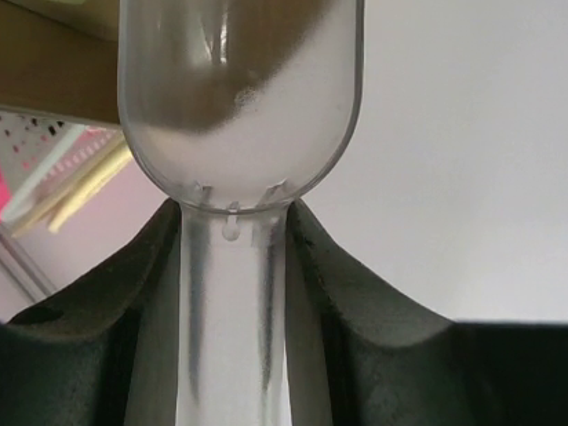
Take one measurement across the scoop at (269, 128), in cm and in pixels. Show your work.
Physical span ≈ 5.3 cm
Opposite edges: (123, 125), (352, 131)
Span in the image = √((352 - 123)² + (131 - 125)²) = 229 px
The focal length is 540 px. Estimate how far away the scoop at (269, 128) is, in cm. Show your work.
Distance = focal length · physical span / span in the image = 540 · 5.3 / 229 = 12.5 cm
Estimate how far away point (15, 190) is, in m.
0.366
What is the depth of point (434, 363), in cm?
3.9
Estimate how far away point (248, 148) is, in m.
0.122
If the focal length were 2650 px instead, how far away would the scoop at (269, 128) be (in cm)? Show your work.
Distance = focal length · physical span / span in the image = 2650 · 5.3 / 229 = 61.3 cm
